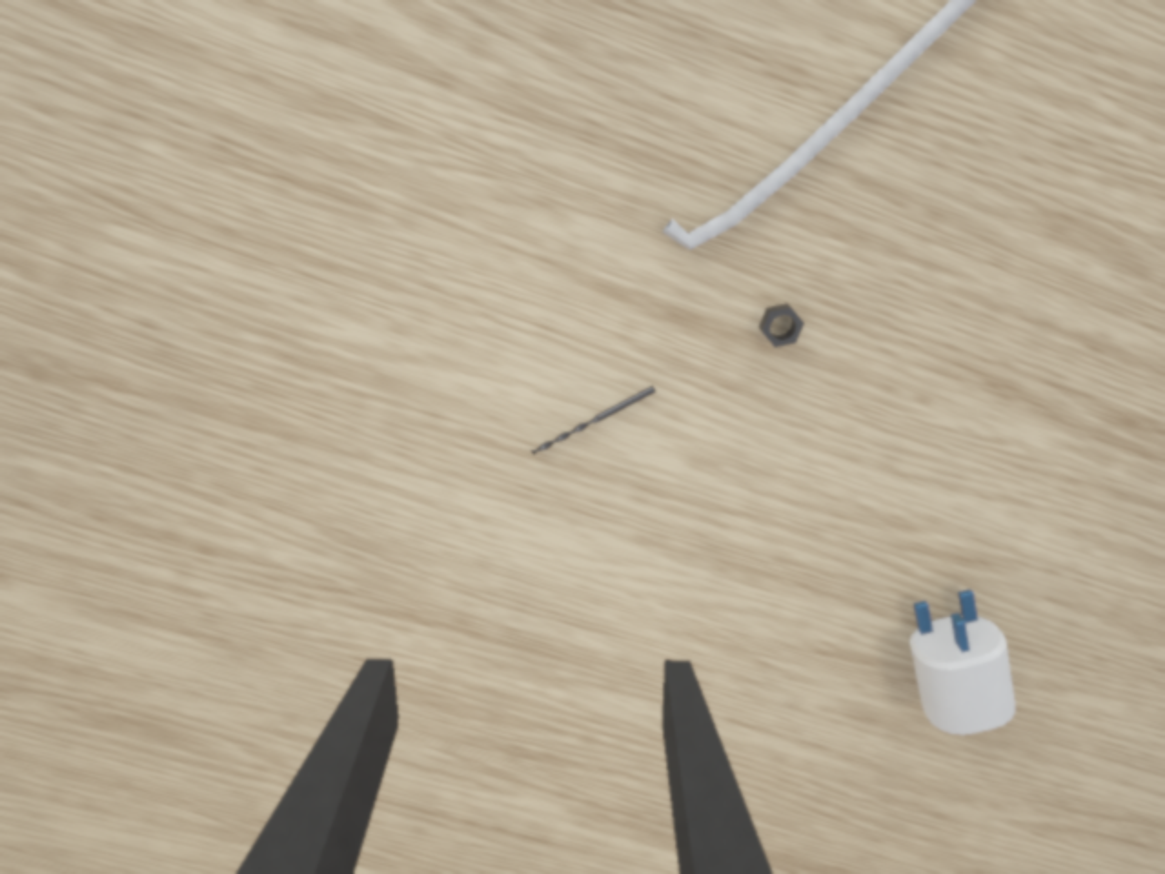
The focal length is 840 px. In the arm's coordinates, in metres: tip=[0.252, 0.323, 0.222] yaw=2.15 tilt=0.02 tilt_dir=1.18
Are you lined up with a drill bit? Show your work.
Drill bit: pixel (597, 417)
Where the gripper would land: (559, 326)
Error right in the picture ≈ 0.017 m
Error up in the picture ≈ -0.042 m
Picture right, in the arm's axes = (cos(yaw), sin(yaw)) = (cos(2.15), sin(2.15)) = (-0.547, 0.837)
Picture up, in the arm's axes = (-sin(yaw), cos(yaw)) = (-0.837, -0.547)
Move = error right × picture right + error up × picture up = 0.017 × (-0.547, 0.837) + (-0.042) × (-0.837, -0.547) = (0.026, 0.037) m
New position = tip + move = (0.252, 0.323) + (0.026, 0.037) = (0.278, 0.360) m
Distance to move = √(0.026² + 0.037²) = 0.045 m
Lined up (within 0.02 m)? 0.045 ≥ 0.02, so no
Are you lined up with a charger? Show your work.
Charger: pixel (962, 669)
Where the gripper would land: (559, 326)
Error right in the picture ≈ 0.187 m
Error up in the picture ≈ -0.155 m
Picture right, in the arm's axes = (cos(yaw), sin(yaw)) = (cos(2.15), sin(2.15)) = (-0.547, 0.837)
Picture up, in the arm's axes = (-sin(yaw), cos(yaw)) = (-0.837, -0.547)
Move = error right × picture right + error up × picture up = 0.187 × (-0.547, 0.837) + (-0.155) × (-0.837, -0.547) = (0.027, 0.241) m
New position = tip + move = (0.252, 0.323) + (0.027, 0.241) = (0.279, 0.564) m
Distance to move = √(0.027² + 0.241²) = 0.243 m
Lined up (within 0.02 m)? 0.243 ≥ 0.02, so no
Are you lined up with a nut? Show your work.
Nut: pixel (789, 334)
Where the gripper would land: (559, 326)
Error right in the picture ≈ 0.099 m
Error up in the picture ≈ -0.002 m
Picture right, in the arm's axes = (cos(yaw), sin(yaw)) = (cos(2.15), sin(2.15)) = (-0.547, 0.837)
Picture up, in the arm's axes = (-sin(yaw), cos(yaw)) = (-0.837, -0.547)
Move = error right × picture right + error up × picture up = 0.099 × (-0.547, 0.837) + (-0.002) × (-0.837, -0.547) = (-0.052, 0.084) m
New position = tip + move = (0.252, 0.323) + (-0.052, 0.084) = (0.200, 0.407) m
Distance to move = √((-0.052)² + 0.084²) = 0.099 m
Lined up (within 0.02 m)? 0.099 ≥ 0.02, so no
